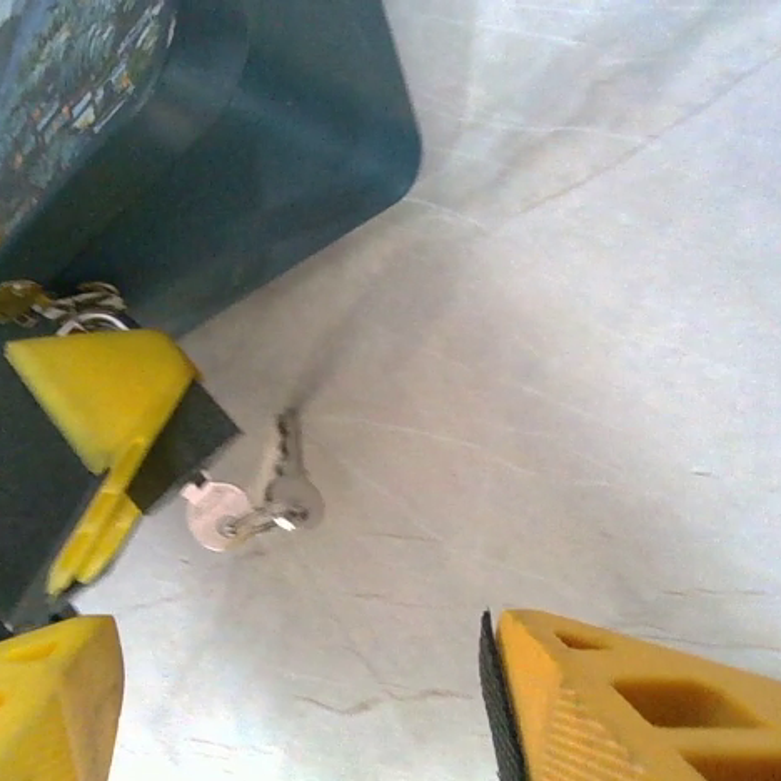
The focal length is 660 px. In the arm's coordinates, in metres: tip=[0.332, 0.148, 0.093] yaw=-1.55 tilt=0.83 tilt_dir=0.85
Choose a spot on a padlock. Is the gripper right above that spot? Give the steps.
Padlock: at (182, 439)
Spot straight below the gripper: (518, 565)
Offset right in the picture ~ -0.063 m
Offset up in the picture ~ 0.031 m
Picture right, in the arm's axes = (cos(yaw), sin(yaw)) = (cos(-1.55), sin(-1.55)) = (0.021, -1.000)
Picture up, in the arm's axes = (-sin(yaw), cos(yaw)) = (1.000, 0.021)
Move = offset right * picture right + offset up * picture up = -0.063 * (0.021, -1.000) + 0.031 * (1.000, 0.021) = (0.030, 0.064) m
Target = tip + move = (0.332, 0.148) + (0.030, 0.064) = (0.362, 0.212) m
Distance to move = sqrt(0.030**2 + 0.064**2) = 0.071 m
Lined up (within 0.02 m)? 0.071 >= 0.02, so no
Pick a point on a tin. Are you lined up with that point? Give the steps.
Tin: at (19, 119)
Spot straight below the gripper: (518, 565)
Offset right in the picture ~ -0.069 m
Offset up in the picture ~ 0.098 m
Picture right, in the arm's axes = (cos(yaw), sin(yaw)) = (cos(-1.55), sin(-1.55)) = (0.021, -1.000)
Picture up, in the arm's axes = (-sin(yaw), cos(yaw)) = (1.000, 0.021)
Move = offset right * picture right + offset up * picture up = -0.069 * (0.021, -1.000) + 0.098 * (1.000, 0.021) = (0.097, 0.071) m
Target = tip + move = (0.332, 0.148) + (0.097, 0.071) = (0.429, 0.219) m
Distance to move = sqrt(0.097**2 + 0.071**2) = 0.120 m
Lined up (within 0.02 m)? 0.120 >= 0.02, so no
